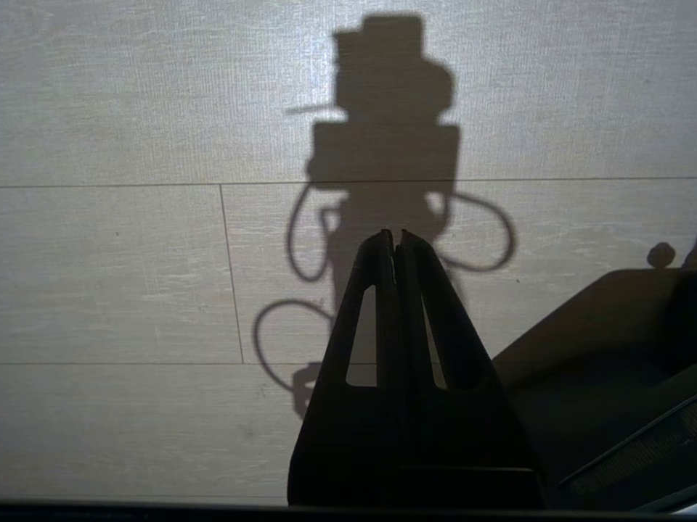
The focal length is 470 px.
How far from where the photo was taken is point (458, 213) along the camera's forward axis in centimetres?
44.0

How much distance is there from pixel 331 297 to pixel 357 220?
85 mm

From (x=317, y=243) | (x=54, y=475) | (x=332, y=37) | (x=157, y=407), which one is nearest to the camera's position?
(x=332, y=37)

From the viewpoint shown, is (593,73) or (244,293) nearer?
(593,73)

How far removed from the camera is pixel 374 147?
419mm

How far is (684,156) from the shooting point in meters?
0.42

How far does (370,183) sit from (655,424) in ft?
0.93

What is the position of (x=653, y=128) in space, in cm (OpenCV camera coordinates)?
(26.7, -11.6, 40.7)

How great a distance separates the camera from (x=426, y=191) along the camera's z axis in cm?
43.3

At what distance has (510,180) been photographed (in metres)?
0.43

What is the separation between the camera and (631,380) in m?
0.43

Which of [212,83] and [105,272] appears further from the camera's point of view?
[105,272]

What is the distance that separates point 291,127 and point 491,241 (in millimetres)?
214

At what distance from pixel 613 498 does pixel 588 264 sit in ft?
0.78

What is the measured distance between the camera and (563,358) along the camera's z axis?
1.624 feet

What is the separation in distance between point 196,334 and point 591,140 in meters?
0.42

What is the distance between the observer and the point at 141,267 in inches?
18.42

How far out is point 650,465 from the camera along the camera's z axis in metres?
0.28

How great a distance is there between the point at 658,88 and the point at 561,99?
3.22 inches

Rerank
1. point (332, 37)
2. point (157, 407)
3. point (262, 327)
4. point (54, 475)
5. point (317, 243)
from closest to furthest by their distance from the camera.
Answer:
point (332, 37), point (317, 243), point (262, 327), point (157, 407), point (54, 475)

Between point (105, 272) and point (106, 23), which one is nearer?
point (106, 23)

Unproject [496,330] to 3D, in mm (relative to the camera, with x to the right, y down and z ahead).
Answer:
(154, 71, 485)

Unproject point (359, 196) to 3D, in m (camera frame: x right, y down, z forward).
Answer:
(0.010, -0.060, 0.435)
